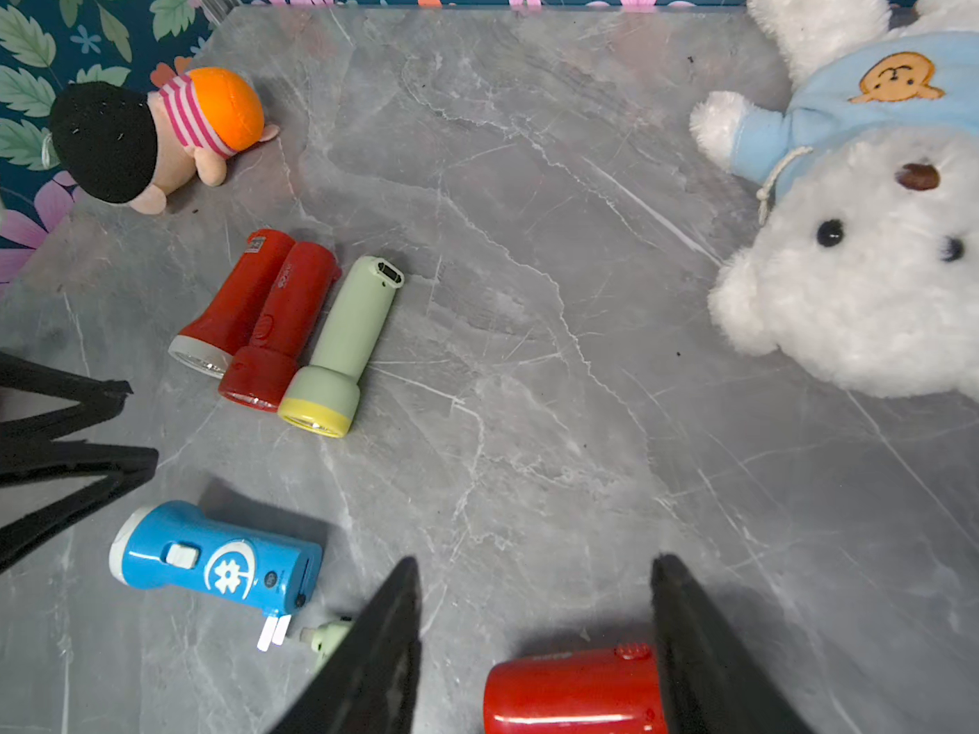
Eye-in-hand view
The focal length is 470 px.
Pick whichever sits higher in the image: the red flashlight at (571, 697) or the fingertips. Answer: the fingertips
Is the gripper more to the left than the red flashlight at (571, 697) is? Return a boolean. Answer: true
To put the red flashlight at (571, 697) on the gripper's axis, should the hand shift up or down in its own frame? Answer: down
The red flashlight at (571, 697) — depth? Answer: 0.209 m
